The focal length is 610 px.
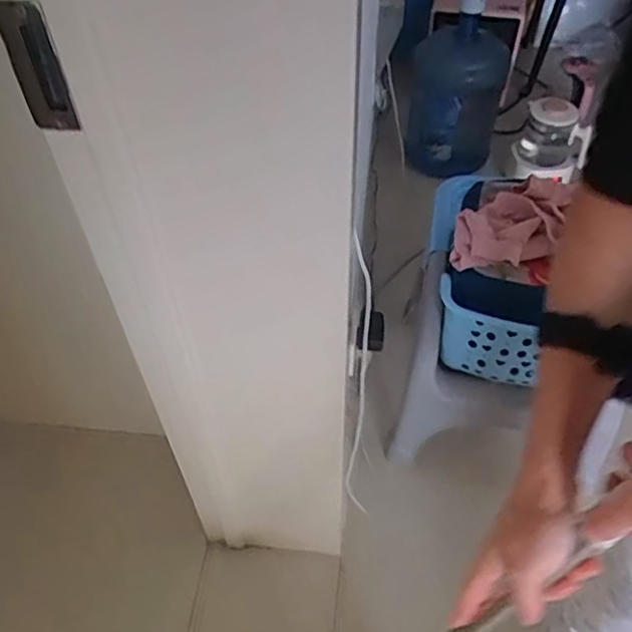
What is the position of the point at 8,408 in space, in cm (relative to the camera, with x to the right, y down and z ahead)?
(-61.0, 18.4, 121.9)

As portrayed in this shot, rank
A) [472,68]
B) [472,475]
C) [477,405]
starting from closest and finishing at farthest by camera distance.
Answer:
[477,405]
[472,475]
[472,68]

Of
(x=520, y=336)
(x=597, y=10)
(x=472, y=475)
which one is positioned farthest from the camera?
(x=597, y=10)

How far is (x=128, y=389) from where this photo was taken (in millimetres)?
1250

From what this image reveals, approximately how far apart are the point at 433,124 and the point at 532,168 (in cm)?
29.7

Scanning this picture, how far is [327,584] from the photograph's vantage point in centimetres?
109.3

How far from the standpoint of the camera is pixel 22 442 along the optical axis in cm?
127.7

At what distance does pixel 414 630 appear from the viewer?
105.2 cm

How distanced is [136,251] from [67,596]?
2.561 feet

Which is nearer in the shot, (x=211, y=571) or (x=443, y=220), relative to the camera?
(x=211, y=571)

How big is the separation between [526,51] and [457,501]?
1577mm

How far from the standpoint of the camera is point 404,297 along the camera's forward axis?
1.415 m

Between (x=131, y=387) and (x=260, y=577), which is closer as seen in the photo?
(x=260, y=577)

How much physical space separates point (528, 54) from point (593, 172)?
1879 mm

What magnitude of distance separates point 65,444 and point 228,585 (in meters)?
0.478

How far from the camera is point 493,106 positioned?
1.750 metres

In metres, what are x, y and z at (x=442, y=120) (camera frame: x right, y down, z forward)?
(0.332, -0.510, 1.606)

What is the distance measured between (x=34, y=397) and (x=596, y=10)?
2049 mm

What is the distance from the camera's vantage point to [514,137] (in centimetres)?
186.4

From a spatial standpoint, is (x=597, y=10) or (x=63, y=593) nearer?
(x=63, y=593)

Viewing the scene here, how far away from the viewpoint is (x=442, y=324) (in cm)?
105.1

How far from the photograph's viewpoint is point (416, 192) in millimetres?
1669

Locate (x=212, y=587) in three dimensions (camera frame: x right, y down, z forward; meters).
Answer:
(-0.180, 0.471, 1.067)
